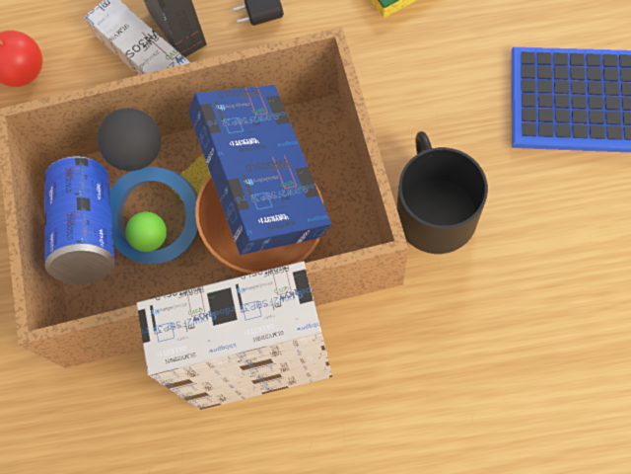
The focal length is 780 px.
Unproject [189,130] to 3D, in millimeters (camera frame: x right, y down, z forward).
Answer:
(-151, -127, 932)

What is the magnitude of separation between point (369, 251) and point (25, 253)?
0.345 meters

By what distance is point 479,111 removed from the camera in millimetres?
919

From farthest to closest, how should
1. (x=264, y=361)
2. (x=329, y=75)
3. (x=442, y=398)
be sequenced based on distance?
1. (x=329, y=75)
2. (x=442, y=398)
3. (x=264, y=361)

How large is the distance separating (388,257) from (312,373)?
0.467 ft

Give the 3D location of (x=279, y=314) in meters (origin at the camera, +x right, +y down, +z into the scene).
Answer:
(-0.029, 0.063, 0.633)

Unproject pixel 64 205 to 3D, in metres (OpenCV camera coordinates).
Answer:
(-0.249, -0.031, 0.769)

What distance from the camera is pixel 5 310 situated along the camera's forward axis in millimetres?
872

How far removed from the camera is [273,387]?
2.621ft

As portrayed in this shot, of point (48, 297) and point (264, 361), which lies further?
point (48, 297)

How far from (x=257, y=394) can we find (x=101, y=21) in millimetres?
493

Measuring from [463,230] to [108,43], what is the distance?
0.496m

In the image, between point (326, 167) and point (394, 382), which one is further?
point (326, 167)

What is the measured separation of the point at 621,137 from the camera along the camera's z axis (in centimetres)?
87.6

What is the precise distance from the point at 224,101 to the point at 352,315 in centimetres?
26.6

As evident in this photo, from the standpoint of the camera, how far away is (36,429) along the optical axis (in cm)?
82.4

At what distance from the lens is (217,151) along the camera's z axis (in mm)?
771

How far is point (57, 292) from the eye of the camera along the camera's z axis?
2.782 feet

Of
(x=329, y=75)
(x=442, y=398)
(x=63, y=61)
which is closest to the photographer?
(x=442, y=398)

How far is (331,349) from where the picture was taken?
83.2 cm

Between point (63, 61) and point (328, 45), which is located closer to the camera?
point (328, 45)

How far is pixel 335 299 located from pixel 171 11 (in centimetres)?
37.8

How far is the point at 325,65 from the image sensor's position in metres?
0.873
